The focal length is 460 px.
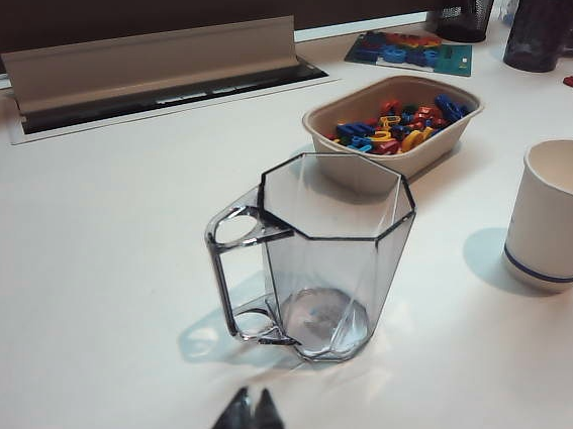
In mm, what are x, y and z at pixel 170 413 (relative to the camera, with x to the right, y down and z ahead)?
(-62, 106, 245)

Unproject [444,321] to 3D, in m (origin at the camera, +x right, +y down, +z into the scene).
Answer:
(0.102, 0.070, 0.295)

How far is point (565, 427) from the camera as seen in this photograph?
0.785 ft

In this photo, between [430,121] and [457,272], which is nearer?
[457,272]

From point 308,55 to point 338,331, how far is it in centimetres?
53.6

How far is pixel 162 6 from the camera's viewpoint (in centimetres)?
60.3

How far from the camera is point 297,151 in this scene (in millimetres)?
466

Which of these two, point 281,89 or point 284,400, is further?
point 281,89

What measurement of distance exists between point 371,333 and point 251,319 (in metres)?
0.076

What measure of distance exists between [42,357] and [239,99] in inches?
14.88

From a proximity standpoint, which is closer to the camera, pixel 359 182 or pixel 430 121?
pixel 359 182

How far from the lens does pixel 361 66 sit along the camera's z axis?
66.2 cm

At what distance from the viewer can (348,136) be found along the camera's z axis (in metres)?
0.436

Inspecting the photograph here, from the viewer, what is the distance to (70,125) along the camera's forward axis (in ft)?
1.656

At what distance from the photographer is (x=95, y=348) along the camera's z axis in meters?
0.277

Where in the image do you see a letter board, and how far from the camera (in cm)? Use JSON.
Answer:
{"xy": [408, 51], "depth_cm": 67.6}

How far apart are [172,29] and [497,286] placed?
521 millimetres

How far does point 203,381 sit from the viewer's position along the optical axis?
0.854ft
